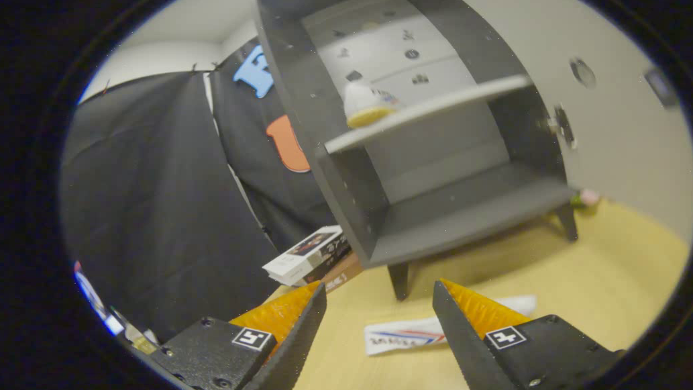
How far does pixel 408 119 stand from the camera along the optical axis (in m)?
0.281

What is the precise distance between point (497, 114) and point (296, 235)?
90.3cm

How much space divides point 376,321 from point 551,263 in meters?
0.331

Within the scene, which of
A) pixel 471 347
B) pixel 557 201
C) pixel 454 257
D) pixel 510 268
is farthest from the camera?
pixel 454 257

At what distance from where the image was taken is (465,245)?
423 mm

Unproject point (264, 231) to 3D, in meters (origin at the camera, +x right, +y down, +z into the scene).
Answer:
(-0.404, 0.198, 0.991)

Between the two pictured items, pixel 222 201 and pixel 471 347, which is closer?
pixel 471 347

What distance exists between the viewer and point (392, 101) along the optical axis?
0.978 feet

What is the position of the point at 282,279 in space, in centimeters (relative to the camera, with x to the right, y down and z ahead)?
(-14.9, 21.2, 43.2)

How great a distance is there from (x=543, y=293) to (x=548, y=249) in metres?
0.123

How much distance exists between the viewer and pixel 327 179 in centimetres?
29.7

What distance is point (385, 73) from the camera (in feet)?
1.546

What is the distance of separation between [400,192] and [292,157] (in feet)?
1.548

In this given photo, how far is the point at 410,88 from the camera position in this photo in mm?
466

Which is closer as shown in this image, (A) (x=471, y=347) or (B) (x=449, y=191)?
(A) (x=471, y=347)

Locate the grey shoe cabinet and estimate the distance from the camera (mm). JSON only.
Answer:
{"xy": [449, 213], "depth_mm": 340}

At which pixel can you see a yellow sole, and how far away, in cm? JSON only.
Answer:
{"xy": [371, 117], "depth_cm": 28.4}

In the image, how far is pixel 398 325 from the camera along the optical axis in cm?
25.6

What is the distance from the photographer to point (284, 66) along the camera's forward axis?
29.9 cm
